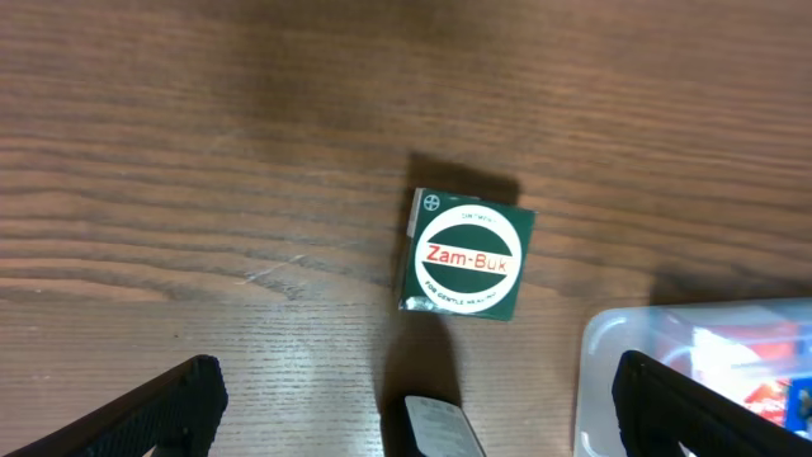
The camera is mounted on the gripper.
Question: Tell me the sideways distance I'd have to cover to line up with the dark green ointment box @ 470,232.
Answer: 3.1 centimeters right

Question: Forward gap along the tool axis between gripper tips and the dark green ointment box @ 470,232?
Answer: roughly 11.5 centimeters

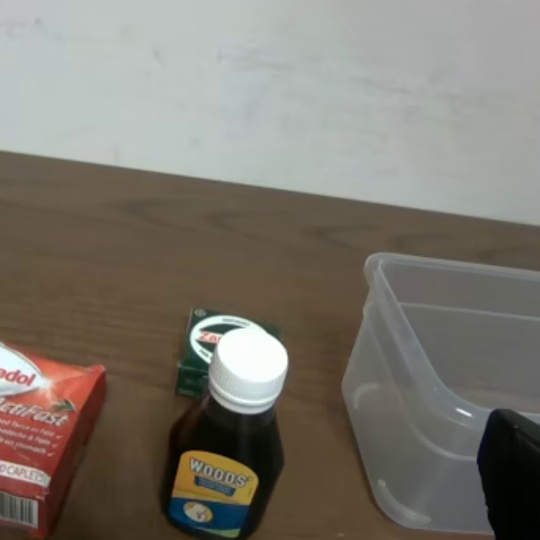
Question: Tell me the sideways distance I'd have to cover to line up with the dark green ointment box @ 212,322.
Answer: 0.9 centimeters left

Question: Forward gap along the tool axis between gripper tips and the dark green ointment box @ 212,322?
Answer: roughly 21.9 centimeters

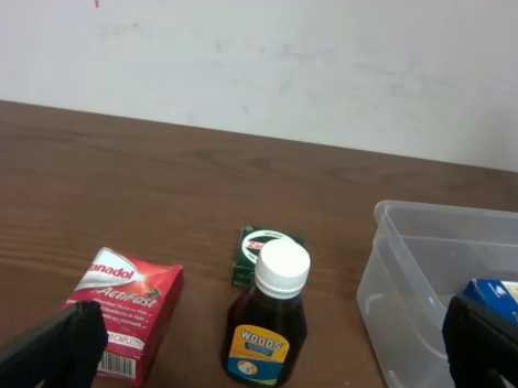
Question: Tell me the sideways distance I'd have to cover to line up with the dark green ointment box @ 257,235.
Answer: 0.9 centimeters left

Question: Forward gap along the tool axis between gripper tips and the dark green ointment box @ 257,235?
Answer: roughly 22.0 centimeters

